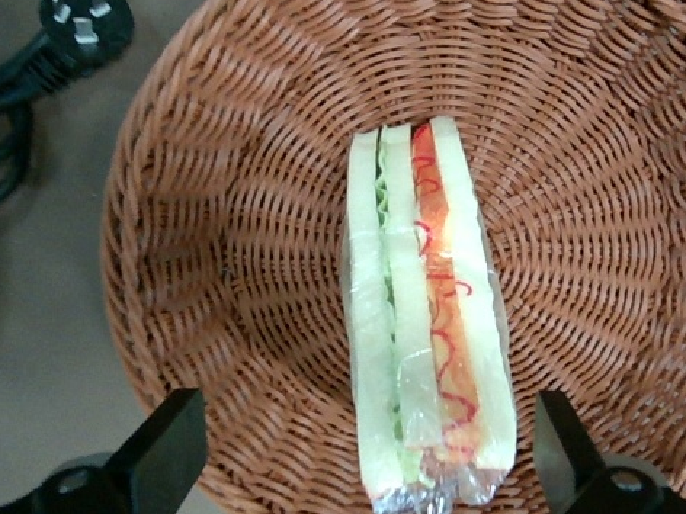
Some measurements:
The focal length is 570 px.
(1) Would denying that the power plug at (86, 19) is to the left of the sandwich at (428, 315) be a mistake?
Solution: yes
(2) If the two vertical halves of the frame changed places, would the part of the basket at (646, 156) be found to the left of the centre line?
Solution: yes
